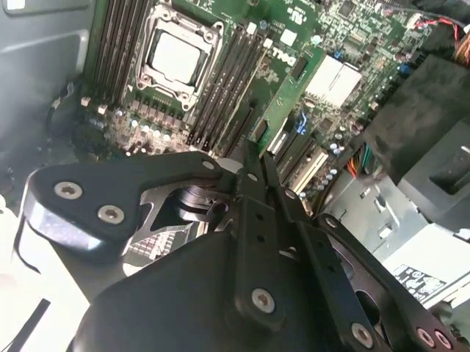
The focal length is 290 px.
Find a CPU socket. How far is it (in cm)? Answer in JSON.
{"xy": [180, 50], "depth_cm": 29.8}
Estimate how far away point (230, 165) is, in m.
0.138
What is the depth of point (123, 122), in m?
0.356
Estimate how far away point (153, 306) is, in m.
0.061
